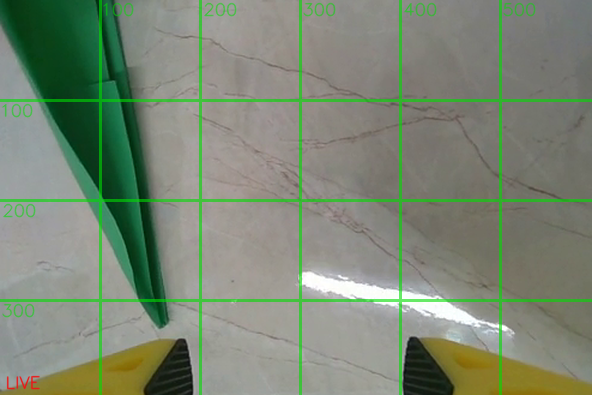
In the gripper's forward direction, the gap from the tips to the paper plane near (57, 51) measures 10.5 centimeters.
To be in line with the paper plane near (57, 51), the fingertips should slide 8.6 centimeters to the left.
